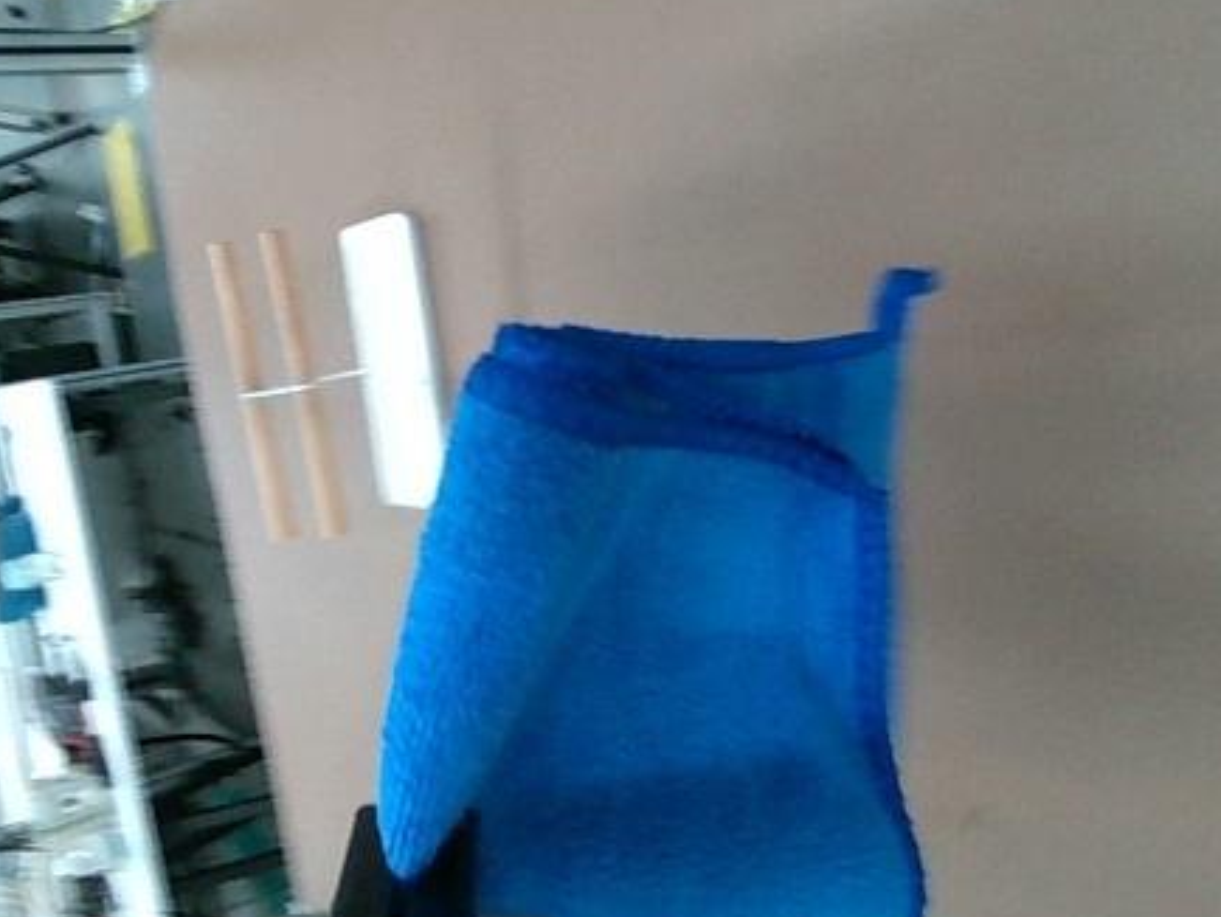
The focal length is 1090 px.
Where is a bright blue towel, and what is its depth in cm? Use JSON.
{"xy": [640, 673], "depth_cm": 15.3}
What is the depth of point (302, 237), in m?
1.04
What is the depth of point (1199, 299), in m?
0.40
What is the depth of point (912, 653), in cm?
53.8
